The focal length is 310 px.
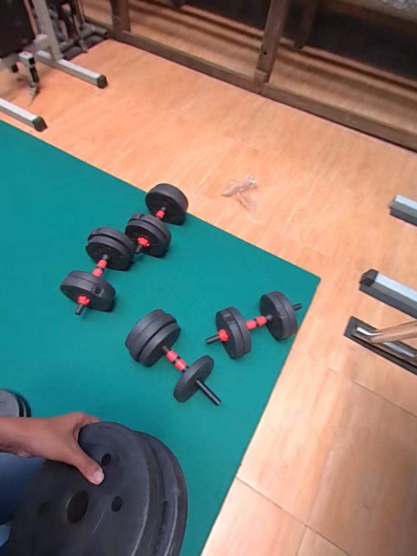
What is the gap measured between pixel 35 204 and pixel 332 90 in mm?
1990

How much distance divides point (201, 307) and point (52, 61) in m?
1.985

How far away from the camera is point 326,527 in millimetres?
945

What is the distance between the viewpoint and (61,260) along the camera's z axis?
60.68 inches

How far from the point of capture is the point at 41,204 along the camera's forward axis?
168.4cm

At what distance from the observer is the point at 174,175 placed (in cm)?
161.5

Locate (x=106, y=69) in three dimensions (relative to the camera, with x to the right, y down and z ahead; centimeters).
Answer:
(-69.2, -140.5, 202.3)

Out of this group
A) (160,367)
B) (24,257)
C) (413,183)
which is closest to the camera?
(160,367)

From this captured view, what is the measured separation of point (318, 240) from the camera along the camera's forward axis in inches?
57.94

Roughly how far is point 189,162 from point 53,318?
1.076 metres

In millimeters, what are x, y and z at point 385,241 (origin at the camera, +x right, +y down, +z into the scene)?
(845, -176, 1509)

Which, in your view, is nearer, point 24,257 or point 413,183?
point 24,257

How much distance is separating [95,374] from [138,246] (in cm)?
52.9

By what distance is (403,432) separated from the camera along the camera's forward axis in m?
1.090

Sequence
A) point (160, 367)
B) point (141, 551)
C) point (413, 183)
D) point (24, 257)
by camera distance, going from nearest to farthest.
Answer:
1. point (141, 551)
2. point (160, 367)
3. point (24, 257)
4. point (413, 183)

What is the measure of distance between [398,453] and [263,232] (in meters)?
0.980

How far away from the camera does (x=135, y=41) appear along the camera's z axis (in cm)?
227.5

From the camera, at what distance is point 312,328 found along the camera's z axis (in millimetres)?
1260

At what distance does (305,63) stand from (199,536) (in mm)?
2597

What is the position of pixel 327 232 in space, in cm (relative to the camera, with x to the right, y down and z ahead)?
(57.0, -21.9, 150.3)

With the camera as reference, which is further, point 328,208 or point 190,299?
point 328,208

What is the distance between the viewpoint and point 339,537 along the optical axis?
936 millimetres

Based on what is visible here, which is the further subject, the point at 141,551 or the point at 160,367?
the point at 160,367
